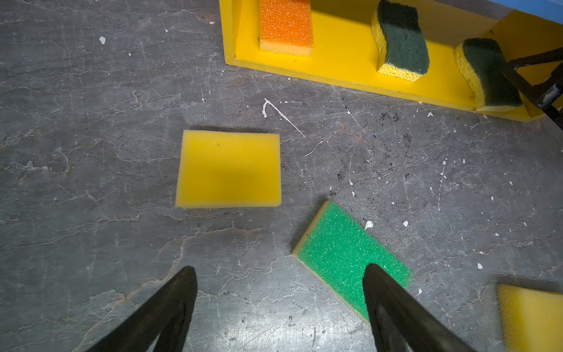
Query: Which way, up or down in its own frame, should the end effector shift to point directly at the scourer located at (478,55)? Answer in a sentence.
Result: To aim directly at the scourer located at (478,55), the end effector must shift, in its own frame, up.
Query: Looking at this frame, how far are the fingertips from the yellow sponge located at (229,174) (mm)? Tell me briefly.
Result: My estimate: 120 millimeters.
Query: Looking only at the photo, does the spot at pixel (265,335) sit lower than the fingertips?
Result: Yes.
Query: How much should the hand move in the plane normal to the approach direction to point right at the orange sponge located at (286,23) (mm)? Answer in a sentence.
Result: Shift 10 millimeters right and 129 millimeters up.
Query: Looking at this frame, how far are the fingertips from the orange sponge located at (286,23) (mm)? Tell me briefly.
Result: My estimate: 274 millimeters.
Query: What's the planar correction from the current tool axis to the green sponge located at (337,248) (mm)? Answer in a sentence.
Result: The gripper should go 61 millimeters right and 76 millimeters down.
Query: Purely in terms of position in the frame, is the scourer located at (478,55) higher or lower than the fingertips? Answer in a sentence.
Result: The scourer located at (478,55) is higher in the frame.
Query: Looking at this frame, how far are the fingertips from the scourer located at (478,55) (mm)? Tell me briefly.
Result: My estimate: 438 millimeters.
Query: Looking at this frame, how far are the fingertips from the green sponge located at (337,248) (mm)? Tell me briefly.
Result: My estimate: 130 millimeters.
